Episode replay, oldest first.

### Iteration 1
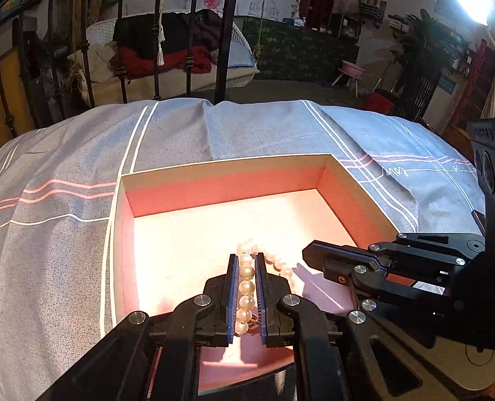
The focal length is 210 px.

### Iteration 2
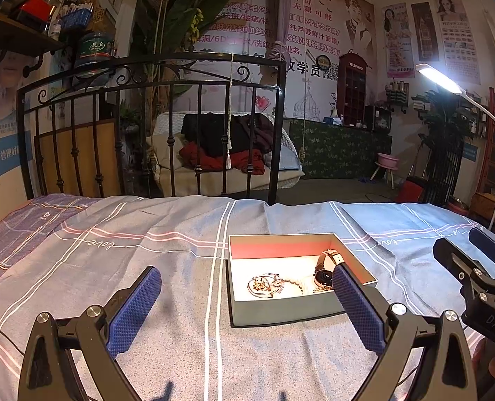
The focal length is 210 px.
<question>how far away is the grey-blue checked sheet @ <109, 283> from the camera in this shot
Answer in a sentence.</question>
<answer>It's about 26 centimeters away.</answer>
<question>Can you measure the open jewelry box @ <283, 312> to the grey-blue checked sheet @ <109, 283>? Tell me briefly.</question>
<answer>Around 26 centimeters.</answer>
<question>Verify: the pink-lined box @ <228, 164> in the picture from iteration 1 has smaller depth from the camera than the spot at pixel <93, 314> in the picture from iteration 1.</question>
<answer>No.</answer>
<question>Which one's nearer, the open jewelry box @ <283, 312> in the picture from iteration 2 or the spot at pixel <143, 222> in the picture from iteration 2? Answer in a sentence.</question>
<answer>It looks like the open jewelry box @ <283, 312> in the picture from iteration 2 is nearer.</answer>
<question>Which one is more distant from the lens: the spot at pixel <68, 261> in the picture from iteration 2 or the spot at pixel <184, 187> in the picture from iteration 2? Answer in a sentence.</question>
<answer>I'd go with the spot at pixel <184, 187> in the picture from iteration 2.</answer>
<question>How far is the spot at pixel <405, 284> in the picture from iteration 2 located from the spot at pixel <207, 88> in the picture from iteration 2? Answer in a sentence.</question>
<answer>The distance is about 254 centimeters.</answer>
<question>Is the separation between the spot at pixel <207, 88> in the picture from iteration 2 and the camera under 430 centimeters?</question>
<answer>Yes.</answer>
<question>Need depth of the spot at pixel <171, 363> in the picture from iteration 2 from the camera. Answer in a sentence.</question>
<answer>That's 16 centimeters.</answer>
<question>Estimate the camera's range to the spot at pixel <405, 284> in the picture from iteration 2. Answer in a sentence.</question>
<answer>Its depth is about 28 centimeters.</answer>
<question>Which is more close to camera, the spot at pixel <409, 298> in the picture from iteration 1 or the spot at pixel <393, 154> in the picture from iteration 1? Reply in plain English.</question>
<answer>Going with the spot at pixel <409, 298> in the picture from iteration 1.</answer>
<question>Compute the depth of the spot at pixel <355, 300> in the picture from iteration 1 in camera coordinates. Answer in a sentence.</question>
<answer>It's 9 centimeters away.</answer>
